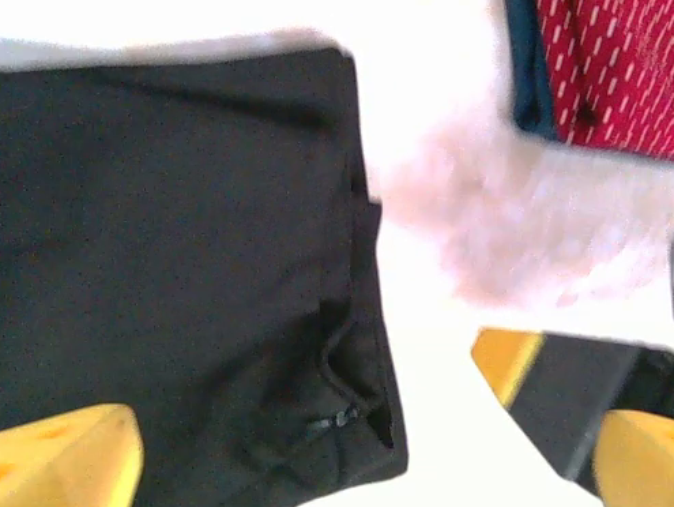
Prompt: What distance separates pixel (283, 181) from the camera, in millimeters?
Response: 272 millimeters

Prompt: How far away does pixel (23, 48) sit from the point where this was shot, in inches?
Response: 9.8 inches

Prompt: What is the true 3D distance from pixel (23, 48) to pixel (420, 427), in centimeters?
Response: 29.5 centimeters

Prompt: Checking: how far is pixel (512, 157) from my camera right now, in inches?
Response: 14.4 inches

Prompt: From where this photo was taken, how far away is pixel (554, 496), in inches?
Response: 15.0 inches

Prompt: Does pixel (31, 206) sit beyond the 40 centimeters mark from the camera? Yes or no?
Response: no

